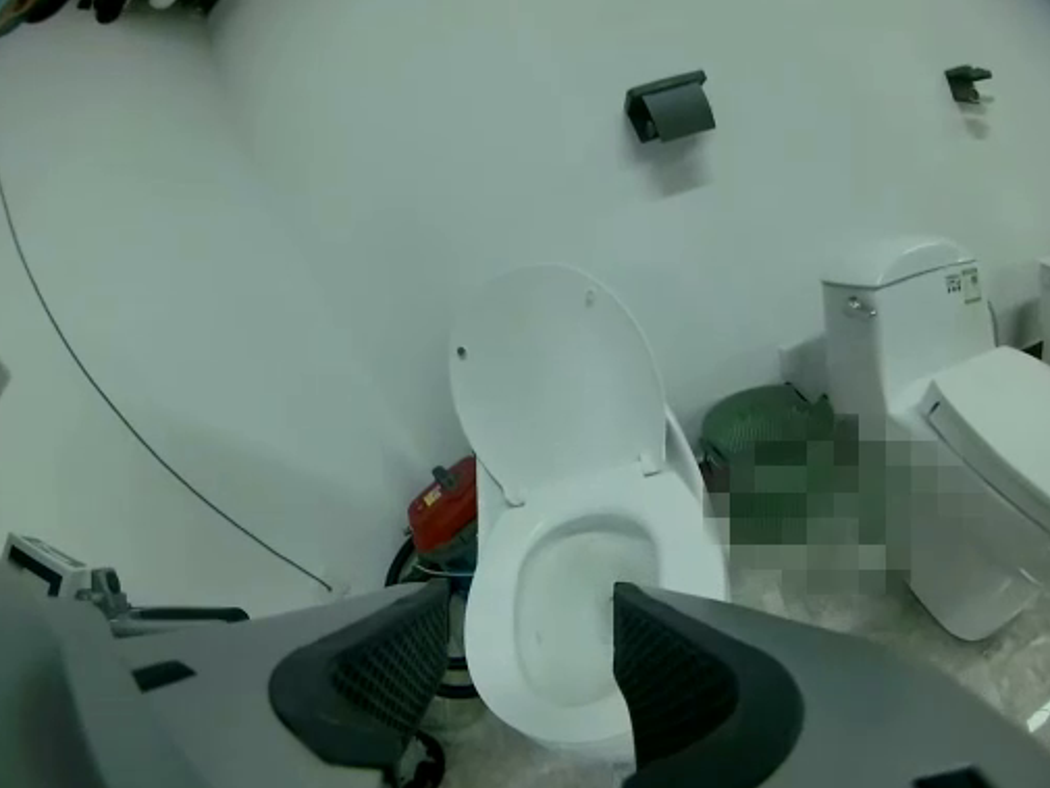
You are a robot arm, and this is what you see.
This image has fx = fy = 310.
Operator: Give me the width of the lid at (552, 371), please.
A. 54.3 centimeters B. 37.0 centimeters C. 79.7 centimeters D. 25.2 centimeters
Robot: B
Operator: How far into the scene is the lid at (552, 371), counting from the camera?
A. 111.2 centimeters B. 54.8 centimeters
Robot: B
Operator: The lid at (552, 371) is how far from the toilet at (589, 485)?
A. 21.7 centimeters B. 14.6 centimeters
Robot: A
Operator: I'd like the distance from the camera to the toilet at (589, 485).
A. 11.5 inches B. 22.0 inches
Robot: B
